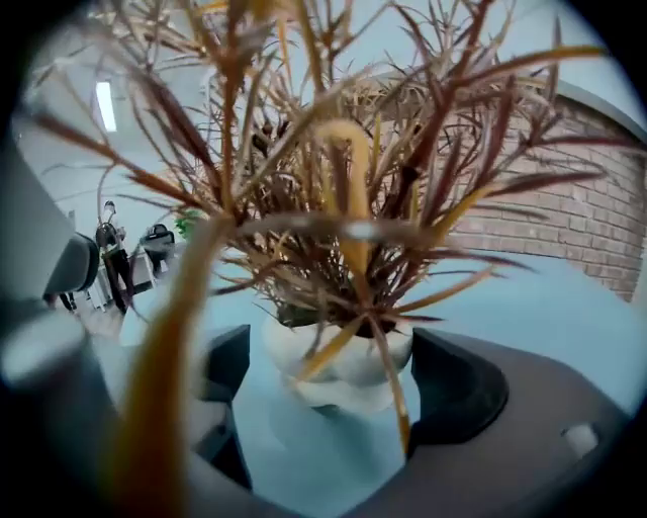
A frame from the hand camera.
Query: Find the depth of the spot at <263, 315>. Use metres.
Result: 0.208
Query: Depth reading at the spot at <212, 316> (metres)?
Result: 0.204
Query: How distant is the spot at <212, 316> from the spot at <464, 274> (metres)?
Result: 0.477
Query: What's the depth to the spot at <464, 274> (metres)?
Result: 0.252
